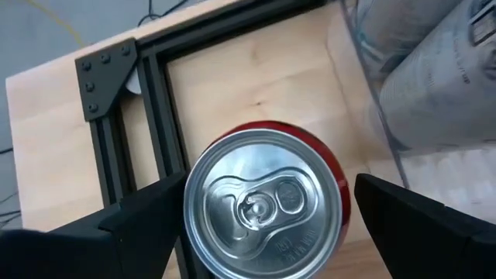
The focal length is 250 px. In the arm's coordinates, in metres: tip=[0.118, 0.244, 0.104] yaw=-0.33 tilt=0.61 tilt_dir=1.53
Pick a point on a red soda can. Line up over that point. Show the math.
Red soda can: at (263, 209)
Spot straight below the gripper: (273, 185)
Gap right in the picture ≈ -0.001 m
Gap up in the picture ≈ -0.009 m
Picture right, in the arm's axes = (cos(yaw), sin(yaw)) = (cos(-0.33), sin(-0.33)) = (0.946, -0.324)
Picture up, in the arm's axes = (-sin(yaw), cos(yaw)) = (0.324, 0.946)
Move = gap right · picture right + gap up · picture up = -0.001 · (0.946, -0.324) + (-0.009) · (0.324, 0.946) = (-0.004, -0.008) m
New position = tip + move = (0.118, 0.244) + (-0.004, -0.008) = (0.114, 0.236) m
Length of the move = √((-0.004)² + (-0.008)²) = 0.009 m
Lined up before the move (within 0.02 m)? 0.009 < 0.02, so yes
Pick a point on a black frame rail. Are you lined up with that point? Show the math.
Black frame rail: at (156, 116)
Spot straight below the gripper: (273, 185)
Gap right in the picture ≈ -0.107 m
Gap up in the picture ≈ 0.064 m
Picture right, in the arm's axes = (cos(yaw), sin(yaw)) = (cos(-0.33), sin(-0.33)) = (0.946, -0.324)
Picture up, in the arm's axes = (-sin(yaw), cos(yaw)) = (0.324, 0.946)
Move = gap right · picture right + gap up · picture up = -0.107 · (0.946, -0.324) + 0.064 · (0.324, 0.946) = (-0.080, 0.095) m
New position = tip + move = (0.118, 0.244) + (-0.080, 0.095) = (0.038, 0.339) m
Length of the move = √((-0.080)² + 0.095²) = 0.124 m
Lined up (within 0.02 m)? 0.124 ≥ 0.02, so no
